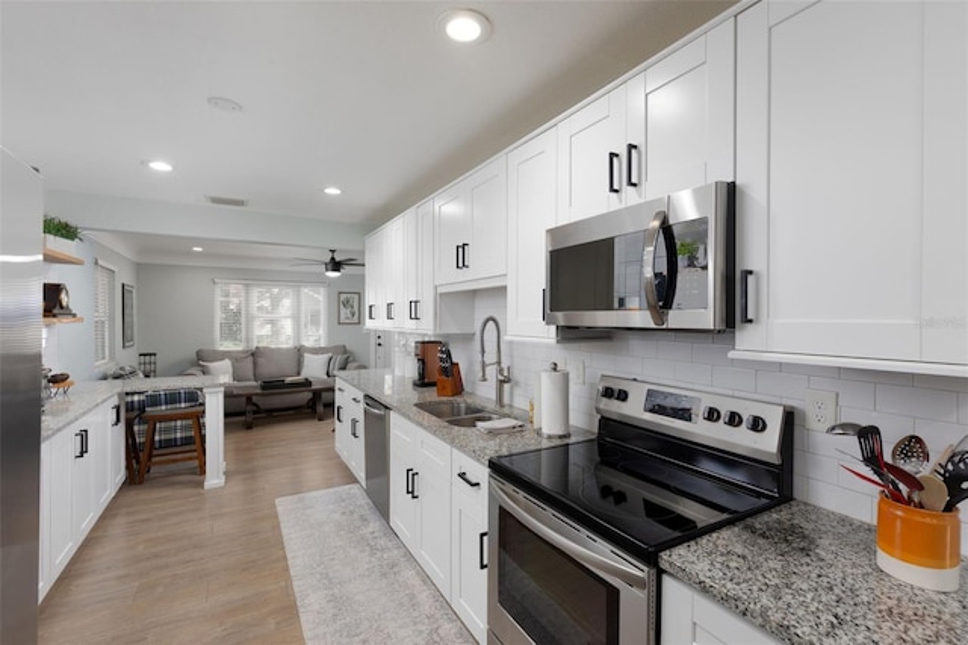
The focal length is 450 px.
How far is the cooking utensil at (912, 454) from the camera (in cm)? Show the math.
Edges: (912, 433), (913, 473)
Actual span ≈ 9.4 cm
Span in the image = √((913 − 912)² + (473 − 433)²) = 40 px
Distance from the camera = focal length × actual span ÷ span in the image = 450 × 9.4 ÷ 40 = 105.8 cm
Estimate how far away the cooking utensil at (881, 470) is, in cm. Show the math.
Edges: (864, 425), (894, 500)
Actual span ≈ 18.2 cm
Span in the image = √((894 − 864)² + (500 − 425)²) = 81 px
Distance from the camera = focal length × actual span ÷ span in the image = 450 × 18.2 ÷ 81 = 101.1 cm
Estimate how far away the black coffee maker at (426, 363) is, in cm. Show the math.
Edges: (427, 340), (427, 386)
Actual span ≈ 36.9 cm
Span in the image = 386 − 340 = 46 px
Distance from the camera = focal length × actual span ÷ span in the image = 450 × 36.9 ÷ 46 = 361.0 cm
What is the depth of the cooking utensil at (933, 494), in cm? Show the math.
Edges: (933, 473), (933, 511)
Actual span ≈ 8.0 cm
Span in the image = 511 − 473 = 38 px
Distance from the camera = focal length × actual span ÷ span in the image = 450 × 8.0 ÷ 38 = 94.7 cm
